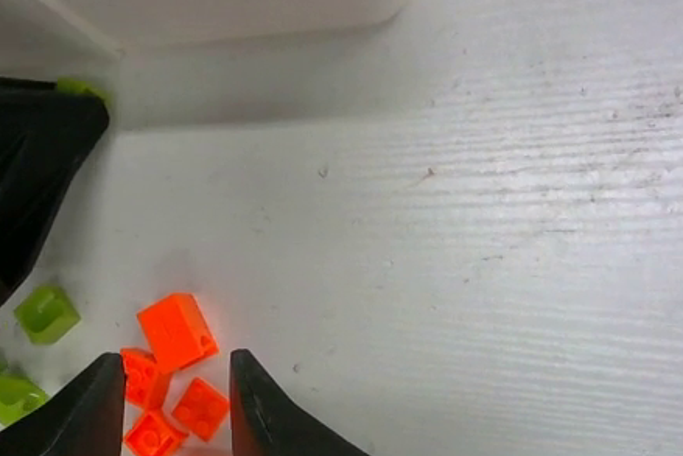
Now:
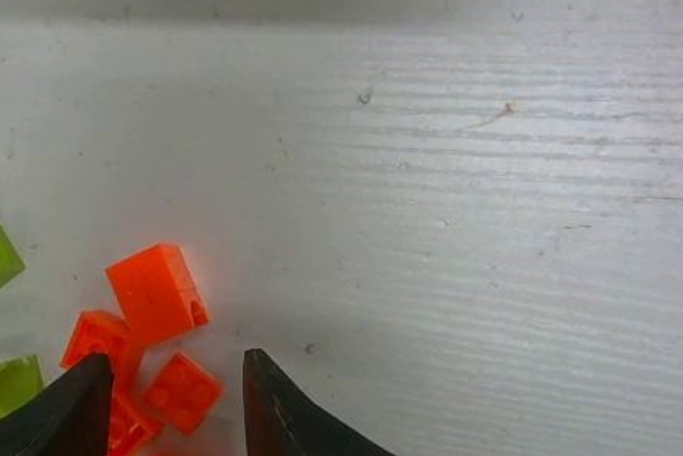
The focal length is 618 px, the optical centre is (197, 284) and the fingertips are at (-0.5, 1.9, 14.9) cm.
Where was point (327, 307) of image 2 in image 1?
[306, 334]
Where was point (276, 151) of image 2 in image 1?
[260, 218]
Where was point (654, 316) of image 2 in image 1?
[559, 324]
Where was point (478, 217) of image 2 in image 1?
[416, 256]
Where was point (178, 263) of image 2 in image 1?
[191, 307]
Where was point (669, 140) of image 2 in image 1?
[555, 186]
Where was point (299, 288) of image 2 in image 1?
[285, 321]
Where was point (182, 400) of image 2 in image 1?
[201, 414]
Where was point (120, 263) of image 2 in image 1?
[147, 309]
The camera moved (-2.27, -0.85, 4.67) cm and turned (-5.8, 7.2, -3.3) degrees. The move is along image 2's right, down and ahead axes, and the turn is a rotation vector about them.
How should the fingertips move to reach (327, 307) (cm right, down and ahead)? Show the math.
In image 1: (306, 334)
Lens distortion: small
With the camera's turn undone = (306, 334) rotated by (5.8, -7.2, 3.3) degrees = (226, 275)
Parallax in x = 226 − 327 = -101 px
Pixels from centre = 226 − 197 = 29 px
Depth = (focal length × move right − pixels from centre × move ahead) ÷ parallax = (618 × (-2.27) − 29 × 4.67) ÷ (-101) = (-1402.86 − 135.43) ÷ (-101) = -1538.29 ÷ (-101) = 15.2 cm
Right of the camera = (x − centre x) × depth ÷ focal length = (327 − 197) × 15.2 ÷ 618 = 3.2 cm
Down from the camera = (y − centre y) × depth ÷ focal length = (307 − 284) × 15.2 ÷ 618 = 0.6 cm
Offset = (right, down, depth) − fingertips = (3.2, 0.6, 15.2) − (-0.5, 1.9, 14.9) = (3.7, -1.3, 0.3) cm
Between the fingers? maybe
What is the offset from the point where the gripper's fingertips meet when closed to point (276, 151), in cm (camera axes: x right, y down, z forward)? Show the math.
In image 1: (260, 218)
Lens distortion: small
With the camera's turn undone = (260, 218) rotated by (5.8, -7.2, 3.3) degrees = (188, 156)
Parallax in x = 188 − 276 = -88 px
Pixels from centre = 188 − 197 = -9 px
Depth = (focal length × move right − pixels from centre × move ahead) ÷ parallax = (618 × (-2.27) − (-9) × 4.67) ÷ (-88) = (-1402.86 − (-42.03)) ÷ (-88) = -1360.83 ÷ (-88) = 15.5 cm
Right of the camera = (x − centre x) × depth ÷ focal length = (276 − 197) × 15.5 ÷ 618 = 2.0 cm
Down from the camera = (y − centre y) × depth ÷ focal length = (151 − 284) × 15.5 ÷ 618 = -3.3 cm
Offset = (right, down, depth) − fingertips = (2.0, -3.3, 15.5) − (-0.5, 1.9, 14.9) = (2.5, -5.2, 0.6) cm
Between the fingers? no
